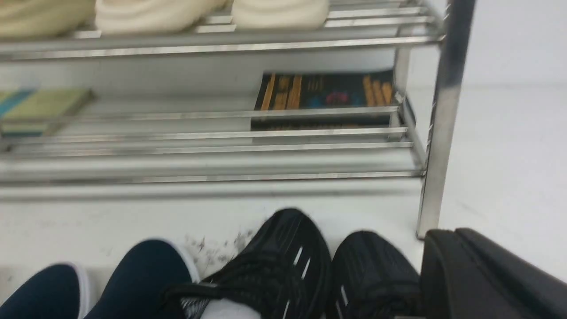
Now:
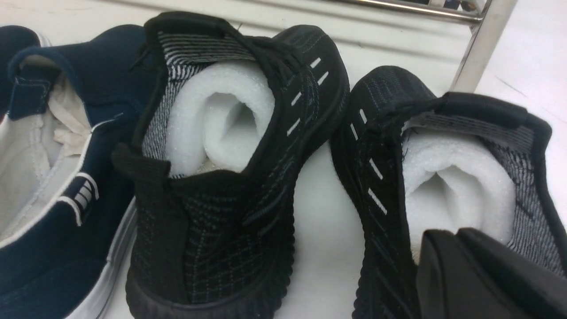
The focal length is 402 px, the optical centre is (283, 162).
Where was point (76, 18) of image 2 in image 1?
[99, 222]
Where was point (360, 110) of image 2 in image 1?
[342, 286]
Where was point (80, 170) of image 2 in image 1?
out of view
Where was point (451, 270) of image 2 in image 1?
on the gripper
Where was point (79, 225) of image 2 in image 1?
out of view
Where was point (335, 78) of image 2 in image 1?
[317, 262]
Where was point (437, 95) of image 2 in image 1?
[410, 234]
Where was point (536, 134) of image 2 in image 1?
out of view
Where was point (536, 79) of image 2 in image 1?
[492, 196]
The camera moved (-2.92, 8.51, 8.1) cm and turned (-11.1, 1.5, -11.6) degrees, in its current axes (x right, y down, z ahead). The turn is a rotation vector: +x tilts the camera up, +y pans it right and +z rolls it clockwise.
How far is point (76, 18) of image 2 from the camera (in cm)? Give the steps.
Same point in image 1: (99, 222)
Lens distortion: small
With the camera's turn undone = (99, 222) rotated by (11.1, -1.5, 11.6) degrees = (86, 105)
Disparity in y = 105 − 18 = 87 px
Pixels from centre = 105 − 162 = -57 px
Depth = (focal length × move down − pixels from centre × move ahead) / disparity = (402 × 8.51 − (-57) × 8.1) / 87 = (3421.02 − (-461.7)) / 87 = 3882.72 / 87 = 44.6 cm
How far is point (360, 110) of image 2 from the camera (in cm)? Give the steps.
Same point in image 1: (342, 286)
Lens distortion: small
With the camera's turn undone = (342, 286) rotated by (11.1, -1.5, 11.6) degrees = (312, 213)
Disparity in y = 213 − 110 = 103 px
Pixels from centre = 213 − 162 = 51 px
Depth = (focal length × move down − pixels from centre × move ahead) / disparity = (402 × 8.51 − 51 × 8.1) / 103 = (3421.02 − 413.1) / 103 = 3007.92 / 103 = 29.2 cm
